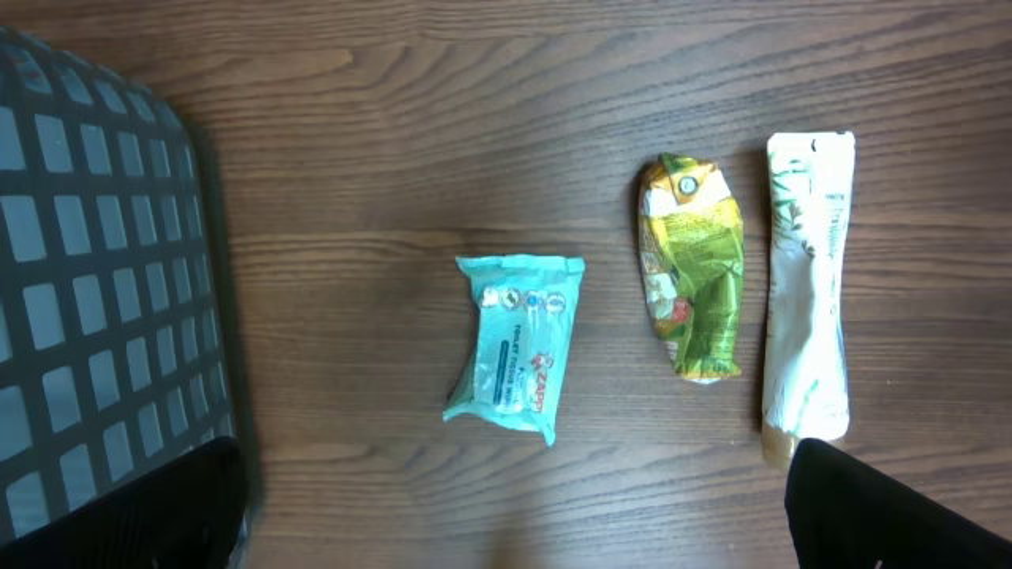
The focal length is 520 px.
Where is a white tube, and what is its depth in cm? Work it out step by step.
Location: (807, 408)
Edge pixels: (769, 298), (839, 299)
Span in pixels = √((839 − 769)² + (299 − 298)²) = 70 px
Physical span ≈ 4.3 cm
Depth = focal length × physical span ÷ span in pixels = 520 × 4.3 ÷ 70 = 31.9 cm
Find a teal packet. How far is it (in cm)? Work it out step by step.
Location: (525, 285)
Edge pixels: (506, 426), (521, 255)
Span in pixels = √((521 − 506)² + (426 − 255)²) = 172 px
Physical span ≈ 12.4 cm
Depth = focal length × physical span ÷ span in pixels = 520 × 12.4 ÷ 172 = 37.5 cm
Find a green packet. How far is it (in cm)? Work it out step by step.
Location: (690, 215)
Edge pixels: (688, 157), (696, 382)
Span in pixels = √((696 − 688)² + (382 − 157)²) = 225 px
Physical span ≈ 13.1 cm
Depth = focal length × physical span ÷ span in pixels = 520 × 13.1 ÷ 225 = 30.3 cm
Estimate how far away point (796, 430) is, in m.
0.316
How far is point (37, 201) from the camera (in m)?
0.211
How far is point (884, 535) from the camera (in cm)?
6.9
